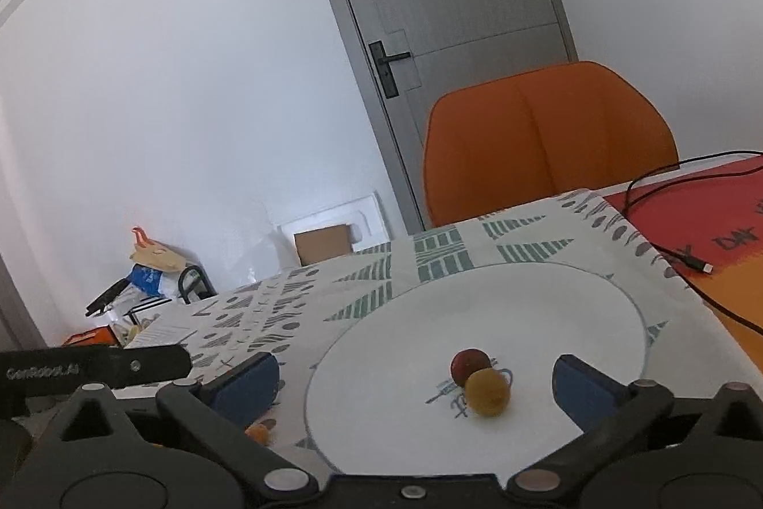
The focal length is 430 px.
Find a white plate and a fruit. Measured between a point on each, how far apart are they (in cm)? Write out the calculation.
White plate: at (370, 420), depth ≈ 25.4 cm
Fruit: at (469, 360), depth ≈ 26.1 cm
Gap across the image ≈ 7.2 cm
Depth gap = 26.1 - 25.4 = 0.7 cm
Straight-line distance = √(gap across the image² + depth gap²) = √(7.2² + 0.7²) = 7.2 cm
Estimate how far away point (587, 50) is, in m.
1.43
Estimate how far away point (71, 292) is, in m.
2.00
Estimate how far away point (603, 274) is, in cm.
33.3
